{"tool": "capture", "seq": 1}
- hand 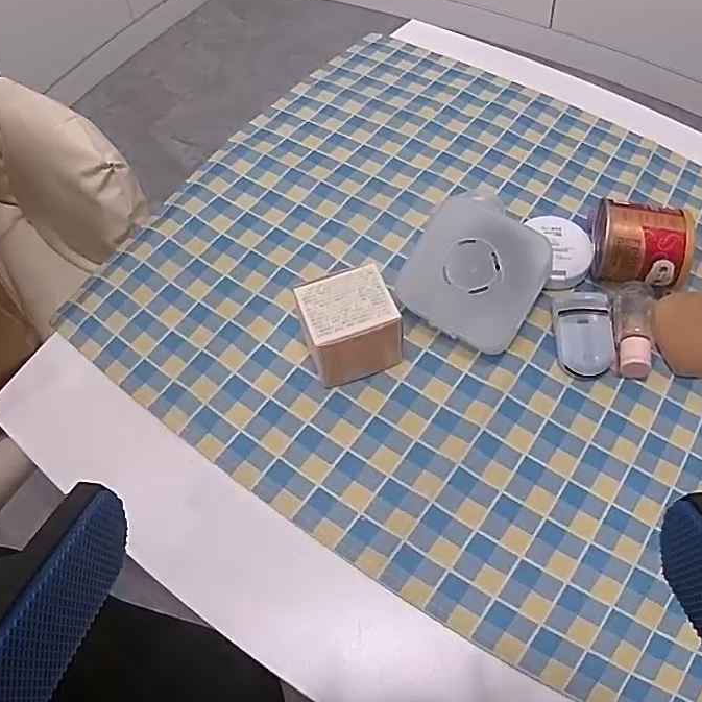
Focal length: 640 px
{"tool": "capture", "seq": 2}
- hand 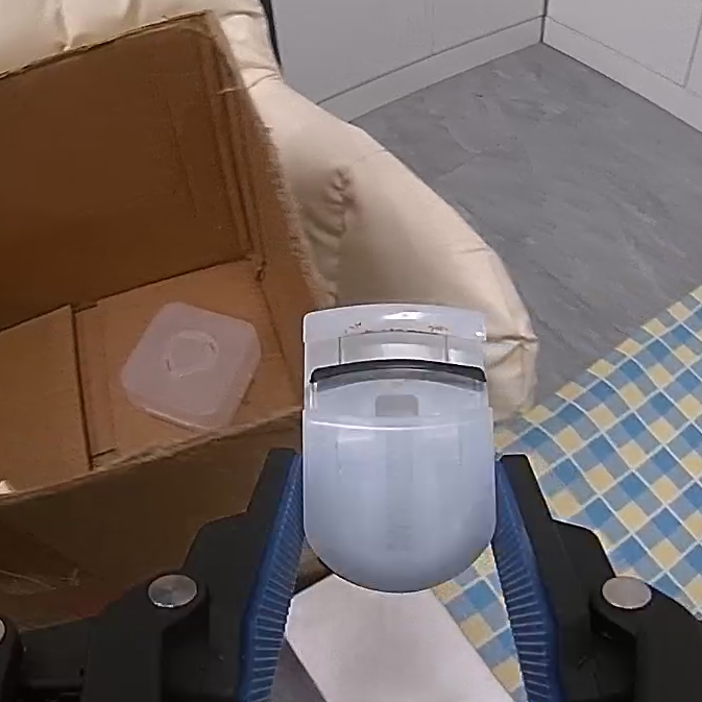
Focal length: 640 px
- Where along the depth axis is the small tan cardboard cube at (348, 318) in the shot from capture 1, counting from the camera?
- Looking through the camera, the small tan cardboard cube at (348, 318) in the shot from capture 1 is about 34.8 cm away.
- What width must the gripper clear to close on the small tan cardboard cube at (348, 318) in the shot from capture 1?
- For the small tan cardboard cube at (348, 318) in the shot from capture 1, the width is 5.3 cm.
